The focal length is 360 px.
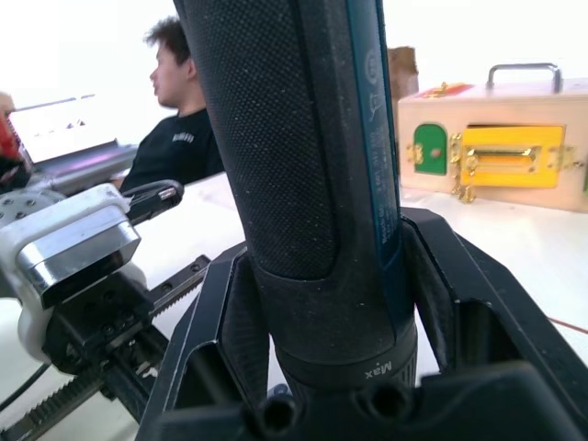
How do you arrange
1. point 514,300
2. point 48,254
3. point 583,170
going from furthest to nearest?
point 583,170
point 48,254
point 514,300

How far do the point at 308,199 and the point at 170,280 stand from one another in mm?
144

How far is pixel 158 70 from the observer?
98.4cm

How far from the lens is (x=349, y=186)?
6.3 centimetres

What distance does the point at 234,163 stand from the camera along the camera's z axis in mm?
68

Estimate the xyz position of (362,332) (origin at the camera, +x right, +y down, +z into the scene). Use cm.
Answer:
(1.5, 2.5, 7.7)

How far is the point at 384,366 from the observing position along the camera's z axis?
0.083 meters

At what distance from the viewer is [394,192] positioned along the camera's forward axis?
0.073m

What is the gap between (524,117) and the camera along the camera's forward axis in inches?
15.09

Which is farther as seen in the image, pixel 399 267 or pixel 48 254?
pixel 48 254

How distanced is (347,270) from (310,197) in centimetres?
1.7

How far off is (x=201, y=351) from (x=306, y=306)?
24 mm

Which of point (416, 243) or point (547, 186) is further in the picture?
point (547, 186)

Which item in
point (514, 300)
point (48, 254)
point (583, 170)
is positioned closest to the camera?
point (514, 300)

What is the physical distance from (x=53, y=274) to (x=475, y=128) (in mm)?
427

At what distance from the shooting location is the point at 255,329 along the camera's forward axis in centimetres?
8.0

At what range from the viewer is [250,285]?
84 mm

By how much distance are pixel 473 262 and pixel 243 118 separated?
0.049 meters

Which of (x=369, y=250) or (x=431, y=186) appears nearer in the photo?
(x=369, y=250)

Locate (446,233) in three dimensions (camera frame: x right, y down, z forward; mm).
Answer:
(31, 3, 72)

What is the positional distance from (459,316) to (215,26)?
6.3 centimetres

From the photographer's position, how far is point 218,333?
0.204 ft

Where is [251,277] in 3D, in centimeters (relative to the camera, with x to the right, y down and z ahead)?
(-1.0, 1.4, 8.5)
